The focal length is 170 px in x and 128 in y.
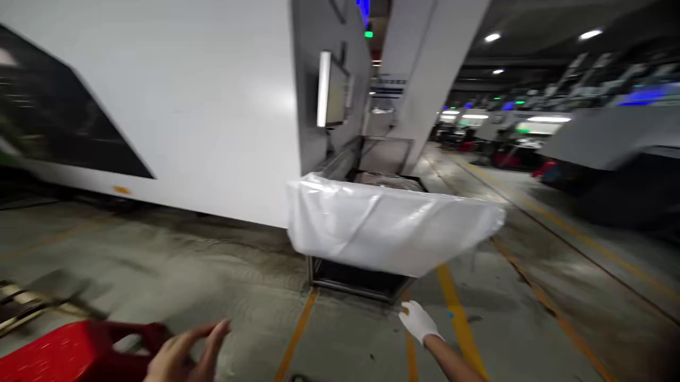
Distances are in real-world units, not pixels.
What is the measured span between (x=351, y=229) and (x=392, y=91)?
5.963 feet

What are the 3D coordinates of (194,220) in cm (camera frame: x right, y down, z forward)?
(-165.4, 43.3, 192.1)

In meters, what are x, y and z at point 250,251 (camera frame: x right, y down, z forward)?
(-0.803, 0.720, 1.538)

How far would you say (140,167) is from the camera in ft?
3.285

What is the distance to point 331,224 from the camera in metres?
0.690

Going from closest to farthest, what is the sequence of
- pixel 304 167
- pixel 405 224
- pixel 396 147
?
1. pixel 405 224
2. pixel 304 167
3. pixel 396 147

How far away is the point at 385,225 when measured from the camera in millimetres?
644

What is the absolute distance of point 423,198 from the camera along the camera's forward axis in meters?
0.568

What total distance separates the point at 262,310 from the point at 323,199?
1263 mm

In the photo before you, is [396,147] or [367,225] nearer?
[367,225]

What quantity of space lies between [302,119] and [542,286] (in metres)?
2.511

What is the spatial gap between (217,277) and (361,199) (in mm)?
1452

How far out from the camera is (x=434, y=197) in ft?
1.863

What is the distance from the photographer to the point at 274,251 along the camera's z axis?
5.180 feet

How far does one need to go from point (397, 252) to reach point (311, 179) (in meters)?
0.552

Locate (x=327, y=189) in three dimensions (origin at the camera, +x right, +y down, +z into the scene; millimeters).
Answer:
(-36, -14, 598)

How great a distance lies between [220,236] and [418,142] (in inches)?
100.41

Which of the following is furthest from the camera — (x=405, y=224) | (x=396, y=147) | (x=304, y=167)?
(x=396, y=147)

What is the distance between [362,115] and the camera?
1.861 meters

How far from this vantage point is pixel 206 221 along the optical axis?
6.429 feet

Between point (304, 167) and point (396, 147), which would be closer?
point (304, 167)

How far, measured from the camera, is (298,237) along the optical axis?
31.96 inches

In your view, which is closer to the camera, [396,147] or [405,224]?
[405,224]
